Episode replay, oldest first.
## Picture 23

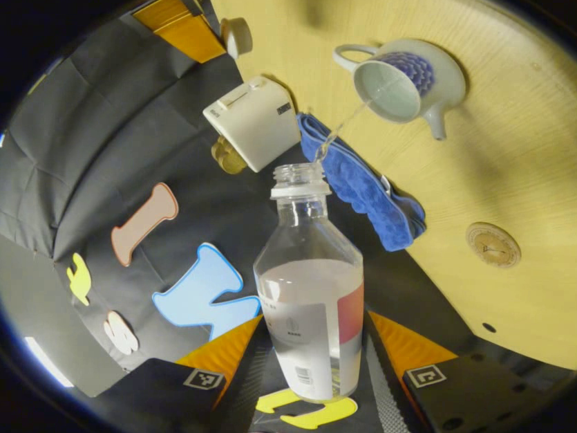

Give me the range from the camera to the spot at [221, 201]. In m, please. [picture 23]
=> 0.557 m.
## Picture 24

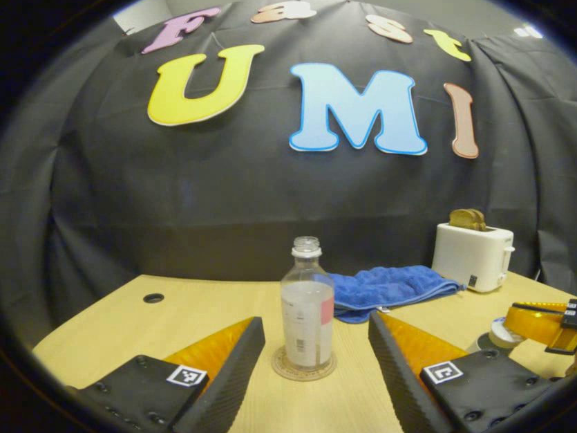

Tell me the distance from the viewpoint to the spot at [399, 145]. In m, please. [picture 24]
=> 0.493 m.
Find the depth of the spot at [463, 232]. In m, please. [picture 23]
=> 0.247 m.
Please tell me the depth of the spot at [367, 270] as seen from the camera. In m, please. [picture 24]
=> 0.555 m.
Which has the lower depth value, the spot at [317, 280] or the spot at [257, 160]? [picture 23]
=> The spot at [317, 280].
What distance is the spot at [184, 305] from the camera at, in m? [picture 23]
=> 0.510 m.
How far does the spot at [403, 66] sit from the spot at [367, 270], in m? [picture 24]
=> 0.744 m.
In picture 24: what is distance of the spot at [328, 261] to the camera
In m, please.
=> 0.547 m.
